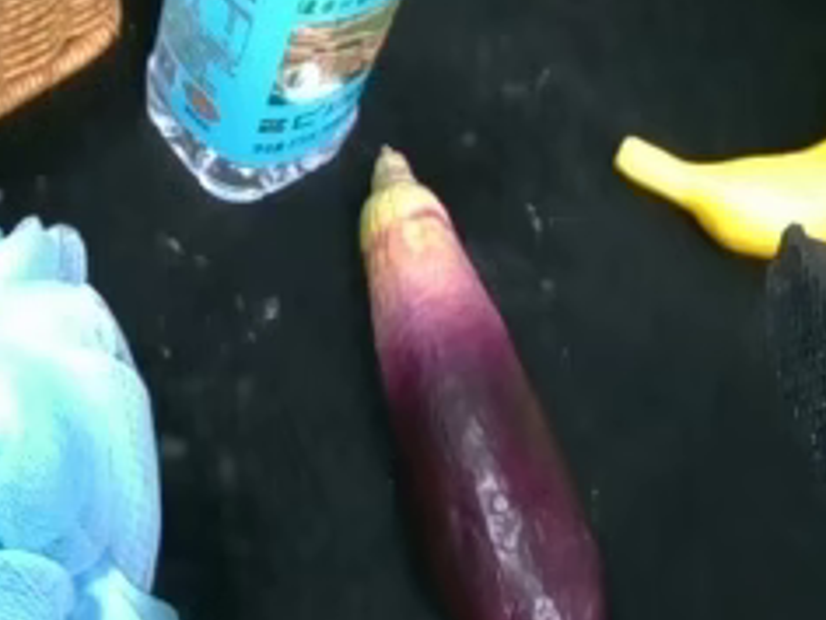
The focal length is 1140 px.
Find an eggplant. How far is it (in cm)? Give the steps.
Position in the image: (512, 558)
Edges: (402, 448), (536, 399)
Size in pixels = sqrt((536 - 402)^2 + (448 - 399)^2) = 143 px
Physical size ≈ 3.9 cm
Distance = focal length * physical size / size in pixels = 1140 * 3.9 / 143 = 31.1 cm
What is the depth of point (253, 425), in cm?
32.5
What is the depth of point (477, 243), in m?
0.369
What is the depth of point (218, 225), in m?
0.354
